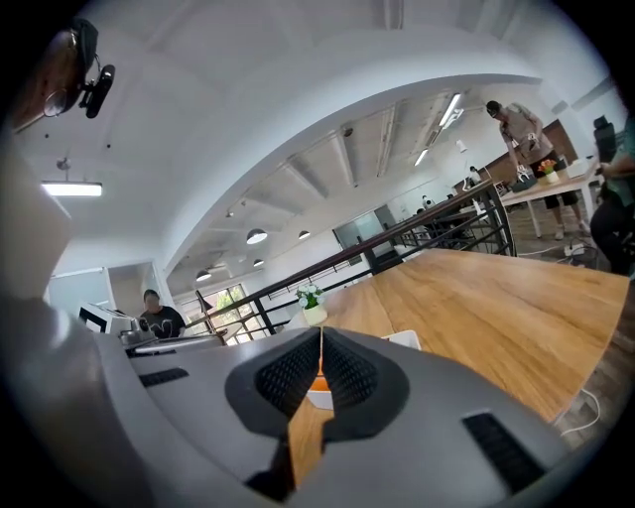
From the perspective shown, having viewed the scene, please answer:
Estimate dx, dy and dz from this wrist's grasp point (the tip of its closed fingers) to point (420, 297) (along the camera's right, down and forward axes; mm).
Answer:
(356, 102, 348)

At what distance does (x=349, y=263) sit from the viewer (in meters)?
7.060

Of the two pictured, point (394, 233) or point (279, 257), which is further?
point (279, 257)

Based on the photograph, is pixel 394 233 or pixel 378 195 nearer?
pixel 394 233

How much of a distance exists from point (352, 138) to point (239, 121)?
317.2cm

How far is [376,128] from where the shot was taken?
3258 mm

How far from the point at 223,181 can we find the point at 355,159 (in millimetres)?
4451

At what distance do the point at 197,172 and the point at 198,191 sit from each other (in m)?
0.330

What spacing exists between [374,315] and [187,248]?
9.535ft

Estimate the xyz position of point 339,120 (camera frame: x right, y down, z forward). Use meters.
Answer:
(0.197, -1.313, 1.198)

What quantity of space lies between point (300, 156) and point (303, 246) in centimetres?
433.3

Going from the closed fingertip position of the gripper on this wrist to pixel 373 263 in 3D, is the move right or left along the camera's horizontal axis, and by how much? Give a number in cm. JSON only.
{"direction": "right", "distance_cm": 43.5}

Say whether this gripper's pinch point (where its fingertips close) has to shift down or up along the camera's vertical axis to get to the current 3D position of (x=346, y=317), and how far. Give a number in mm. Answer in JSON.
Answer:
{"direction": "down", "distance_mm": 215}

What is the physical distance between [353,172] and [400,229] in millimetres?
5175

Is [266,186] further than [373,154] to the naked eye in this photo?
No

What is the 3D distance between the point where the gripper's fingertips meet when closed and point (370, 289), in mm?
752

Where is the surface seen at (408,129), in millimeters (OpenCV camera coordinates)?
(2646, -3699, 3348)

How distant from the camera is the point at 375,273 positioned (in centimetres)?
116.3

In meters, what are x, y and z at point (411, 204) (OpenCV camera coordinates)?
(3.928, -2.063, 5.720)

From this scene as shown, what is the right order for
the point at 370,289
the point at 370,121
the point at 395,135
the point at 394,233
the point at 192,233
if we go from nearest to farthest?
the point at 370,289, the point at 394,233, the point at 192,233, the point at 370,121, the point at 395,135

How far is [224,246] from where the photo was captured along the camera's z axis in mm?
5881

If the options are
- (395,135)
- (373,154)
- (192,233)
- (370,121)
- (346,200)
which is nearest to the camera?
(192,233)

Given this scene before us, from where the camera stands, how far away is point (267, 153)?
51.41 inches

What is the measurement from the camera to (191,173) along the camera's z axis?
1.690m

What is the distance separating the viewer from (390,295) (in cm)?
59.6

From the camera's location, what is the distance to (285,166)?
11.707 ft

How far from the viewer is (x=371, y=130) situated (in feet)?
10.827
